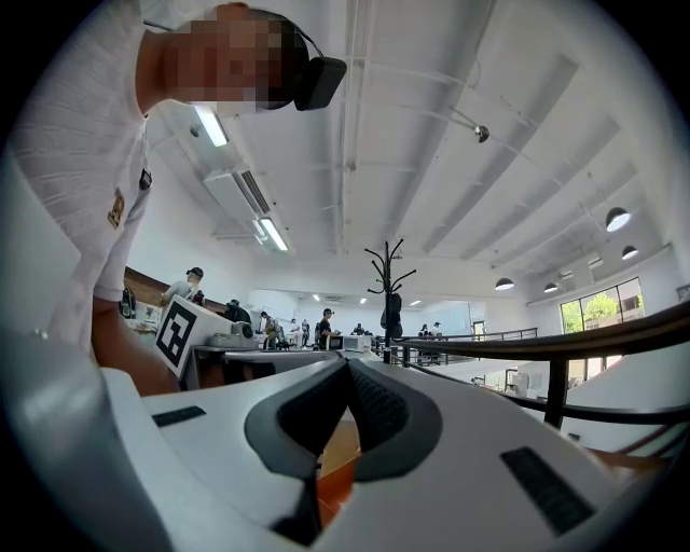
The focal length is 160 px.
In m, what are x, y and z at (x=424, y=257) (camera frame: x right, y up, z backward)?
(2.758, 0.685, -5.472)

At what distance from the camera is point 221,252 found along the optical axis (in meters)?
3.874

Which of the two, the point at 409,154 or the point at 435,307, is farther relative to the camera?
the point at 435,307

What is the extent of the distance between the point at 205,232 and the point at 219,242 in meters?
0.540

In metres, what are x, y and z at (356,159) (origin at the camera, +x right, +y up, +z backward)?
(0.166, 2.029, -2.465)

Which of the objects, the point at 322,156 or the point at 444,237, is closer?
the point at 322,156

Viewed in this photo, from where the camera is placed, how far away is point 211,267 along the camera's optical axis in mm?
3529

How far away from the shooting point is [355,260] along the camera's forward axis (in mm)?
5617

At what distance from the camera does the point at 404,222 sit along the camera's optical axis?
163.19 inches

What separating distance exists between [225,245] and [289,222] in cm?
198.8

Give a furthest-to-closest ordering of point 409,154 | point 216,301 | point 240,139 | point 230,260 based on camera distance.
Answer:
point 230,260 > point 216,301 > point 409,154 > point 240,139

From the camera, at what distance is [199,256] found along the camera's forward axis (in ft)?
10.254

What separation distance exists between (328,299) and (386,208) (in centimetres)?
354.9

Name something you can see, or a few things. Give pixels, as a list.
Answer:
- black coat stand (391,288)
- dark railing (504,347)

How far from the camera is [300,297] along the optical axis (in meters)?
5.734

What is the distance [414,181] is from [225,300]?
566.8cm

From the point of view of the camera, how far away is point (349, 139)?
2.169 m

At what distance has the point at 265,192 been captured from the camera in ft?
10.020
